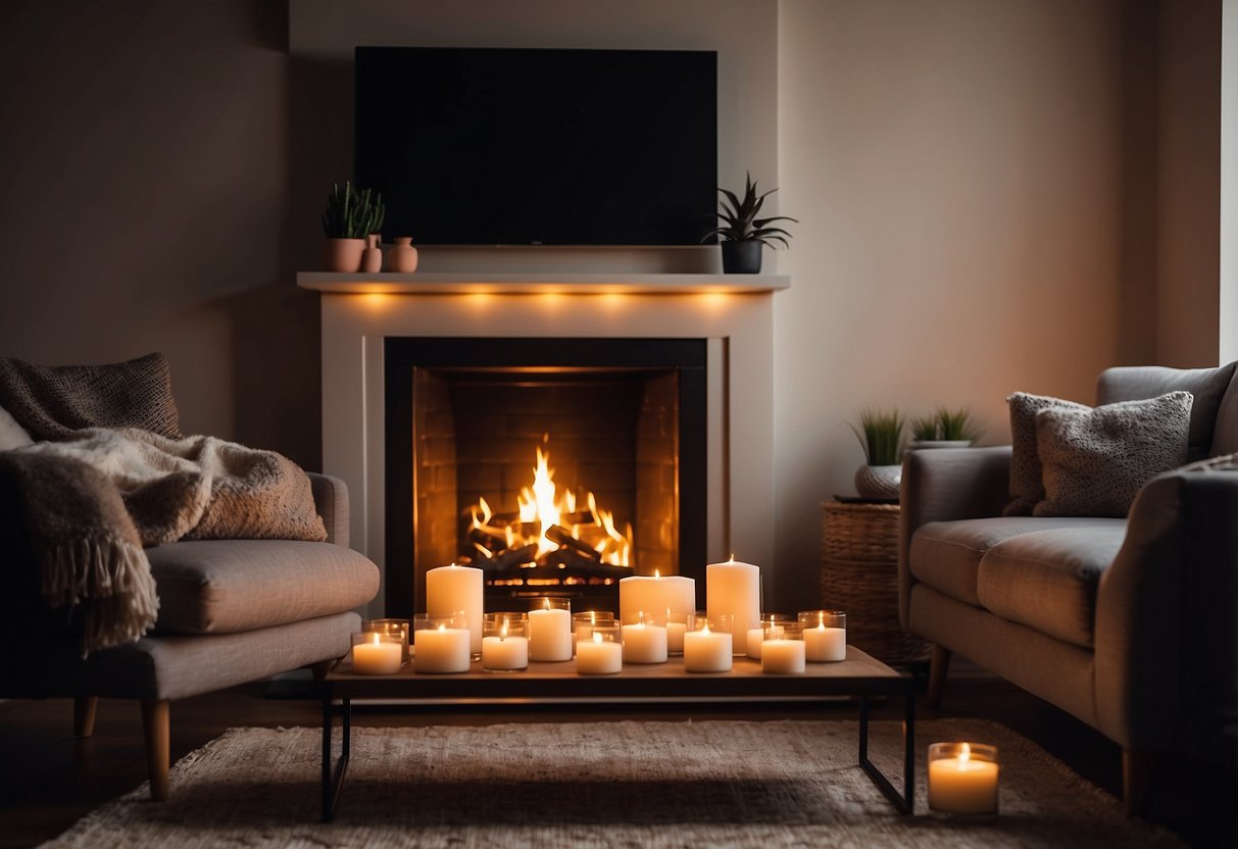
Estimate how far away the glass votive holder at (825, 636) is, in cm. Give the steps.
Opposite edges: (822, 609), (822, 663)
Actual size: about 9.5 cm
Size in the image = 663 - 609 = 54 px
Focal length: about 1240 px
Depth = focal length * actual size / size in the image = 1240 * 9.5 / 54 = 218.1 cm
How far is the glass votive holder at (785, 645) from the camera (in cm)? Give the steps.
Opposite edges: (783, 623), (783, 675)
Actual size: about 8.6 cm
Size in the image = 675 - 623 = 52 px
Depth = focal length * actual size / size in the image = 1240 * 8.6 / 52 = 205.1 cm
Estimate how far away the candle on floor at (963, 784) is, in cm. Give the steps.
Opposite edges: (963, 741), (963, 817)
Actual size: about 12.9 cm
Size in the image = 817 - 741 = 76 px
Depth = focal length * actual size / size in the image = 1240 * 12.9 / 76 = 210.5 cm
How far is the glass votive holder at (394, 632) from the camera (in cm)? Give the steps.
Opposite edges: (361, 631), (410, 631)
Actual size: about 8.4 cm
Size in the image = 410 - 361 = 49 px
Depth = focal length * actual size / size in the image = 1240 * 8.4 / 49 = 212.6 cm
